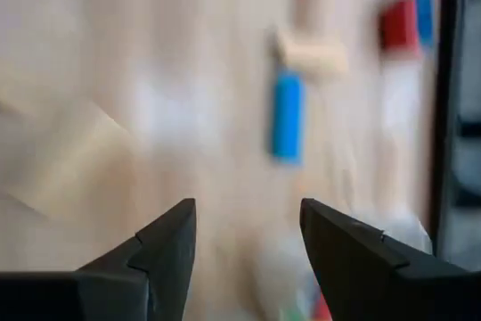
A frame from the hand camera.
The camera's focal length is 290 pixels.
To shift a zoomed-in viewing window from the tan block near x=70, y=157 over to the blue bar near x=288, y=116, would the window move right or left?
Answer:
right
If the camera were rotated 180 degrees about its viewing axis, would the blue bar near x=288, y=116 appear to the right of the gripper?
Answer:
no
